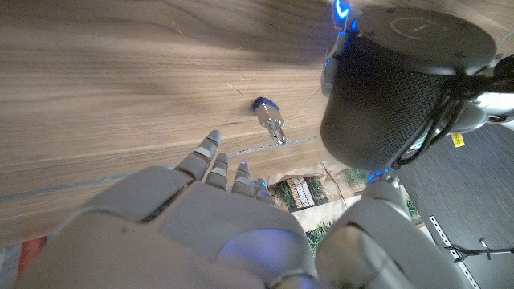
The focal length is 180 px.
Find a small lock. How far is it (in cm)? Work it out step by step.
Position in the image: (267, 109)
Edge pixels: (260, 97), (283, 143)
Apparent size = √((283 - 260)² + (143 - 97)²) = 51 px
Physical size ≈ 7.9 cm
Depth = focal length · physical size / apparent size = 180 · 7.9 / 51 = 27.9 cm
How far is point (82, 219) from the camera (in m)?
0.05
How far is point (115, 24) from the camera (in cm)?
14.8
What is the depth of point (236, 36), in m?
0.19
